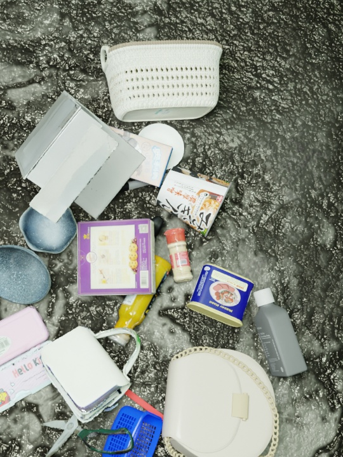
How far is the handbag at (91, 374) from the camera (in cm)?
106.8
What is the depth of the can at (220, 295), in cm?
118.0
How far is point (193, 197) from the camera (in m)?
1.13
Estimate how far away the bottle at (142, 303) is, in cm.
114.9
